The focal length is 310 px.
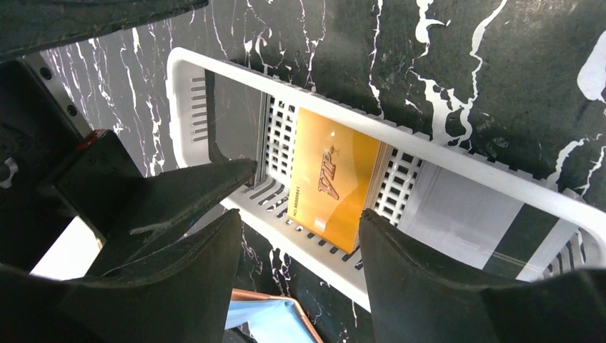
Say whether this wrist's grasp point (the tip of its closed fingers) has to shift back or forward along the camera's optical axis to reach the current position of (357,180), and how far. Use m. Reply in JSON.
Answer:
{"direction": "forward", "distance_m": 0.028}

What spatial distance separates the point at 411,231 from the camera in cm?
16.9

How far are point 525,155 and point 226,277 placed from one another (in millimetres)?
141

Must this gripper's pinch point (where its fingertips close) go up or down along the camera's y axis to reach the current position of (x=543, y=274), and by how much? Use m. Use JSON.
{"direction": "down", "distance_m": 0.024}

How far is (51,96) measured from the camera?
5.97 inches

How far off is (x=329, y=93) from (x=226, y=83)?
8.7cm

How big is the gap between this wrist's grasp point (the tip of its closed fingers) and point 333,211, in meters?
0.053

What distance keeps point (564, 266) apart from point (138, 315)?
0.153 metres

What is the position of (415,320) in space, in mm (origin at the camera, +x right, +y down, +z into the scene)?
(27, 35, 74)

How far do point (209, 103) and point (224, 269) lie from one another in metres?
0.174

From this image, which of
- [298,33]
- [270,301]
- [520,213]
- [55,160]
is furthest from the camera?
[270,301]

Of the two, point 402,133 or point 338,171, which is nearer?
point 402,133

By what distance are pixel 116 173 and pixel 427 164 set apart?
0.176 meters

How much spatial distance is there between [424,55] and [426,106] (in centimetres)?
2.5

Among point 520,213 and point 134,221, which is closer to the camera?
point 520,213

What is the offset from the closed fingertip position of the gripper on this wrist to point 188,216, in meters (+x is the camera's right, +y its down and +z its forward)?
(-0.060, 0.003, 0.018)

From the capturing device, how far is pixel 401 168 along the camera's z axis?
0.181 m

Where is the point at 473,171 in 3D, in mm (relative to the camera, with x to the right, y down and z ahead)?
(65, -1, 118)

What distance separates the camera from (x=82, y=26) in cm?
10.5

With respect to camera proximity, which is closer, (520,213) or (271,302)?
(520,213)

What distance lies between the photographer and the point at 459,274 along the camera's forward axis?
7.2 centimetres

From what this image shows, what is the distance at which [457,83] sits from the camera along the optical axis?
0.487 feet

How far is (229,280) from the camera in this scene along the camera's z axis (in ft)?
0.395

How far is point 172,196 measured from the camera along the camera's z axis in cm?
18.1

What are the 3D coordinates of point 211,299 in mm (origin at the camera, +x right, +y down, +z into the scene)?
(-29, 40, 99)

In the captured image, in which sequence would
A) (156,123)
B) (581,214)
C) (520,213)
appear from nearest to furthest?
(581,214), (520,213), (156,123)

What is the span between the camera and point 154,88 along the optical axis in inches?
13.19
